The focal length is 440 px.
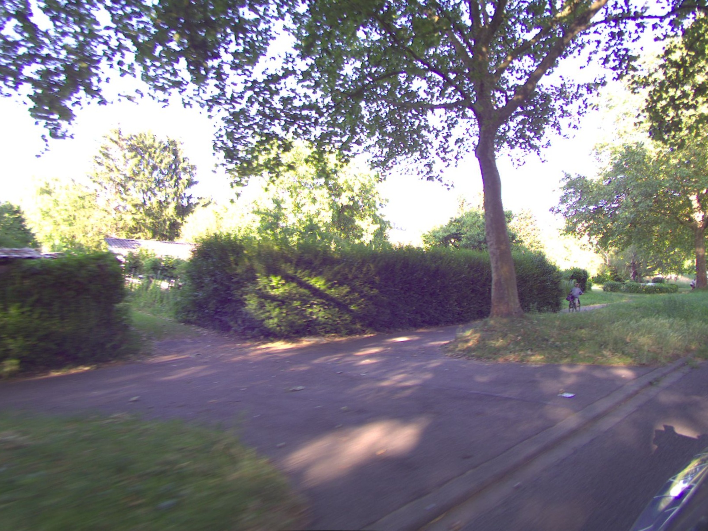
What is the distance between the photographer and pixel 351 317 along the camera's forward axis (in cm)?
1331

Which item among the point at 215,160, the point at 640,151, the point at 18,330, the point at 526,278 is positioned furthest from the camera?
the point at 640,151

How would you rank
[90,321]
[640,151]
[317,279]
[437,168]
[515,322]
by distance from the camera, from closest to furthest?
[90,321] → [515,322] → [317,279] → [437,168] → [640,151]

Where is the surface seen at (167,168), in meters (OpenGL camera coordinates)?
(-25.98, 12.96, -59.72)

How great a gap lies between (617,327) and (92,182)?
2341 inches

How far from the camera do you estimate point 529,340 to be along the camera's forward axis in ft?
29.5

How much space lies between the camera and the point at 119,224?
2207 inches

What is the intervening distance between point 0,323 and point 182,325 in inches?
215

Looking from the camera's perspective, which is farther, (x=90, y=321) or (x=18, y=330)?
(x=90, y=321)

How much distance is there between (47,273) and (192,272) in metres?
5.61

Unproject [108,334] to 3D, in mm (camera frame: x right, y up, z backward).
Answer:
(-5476, -1484, -9540)

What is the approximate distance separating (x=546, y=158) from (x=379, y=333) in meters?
8.23

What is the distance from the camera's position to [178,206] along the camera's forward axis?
200 feet

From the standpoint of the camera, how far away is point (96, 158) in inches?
2077

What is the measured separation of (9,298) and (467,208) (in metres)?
32.5

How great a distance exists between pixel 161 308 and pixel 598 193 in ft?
100.0

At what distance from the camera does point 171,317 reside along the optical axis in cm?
1502

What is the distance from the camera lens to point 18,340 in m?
7.95

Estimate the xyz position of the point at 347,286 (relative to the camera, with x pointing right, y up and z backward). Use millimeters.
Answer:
(-204, -595, -12780)

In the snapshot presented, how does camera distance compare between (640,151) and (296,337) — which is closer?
(296,337)

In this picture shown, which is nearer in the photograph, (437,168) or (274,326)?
(274,326)

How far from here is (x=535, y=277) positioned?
2204cm

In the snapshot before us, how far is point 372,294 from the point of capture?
14.2 meters
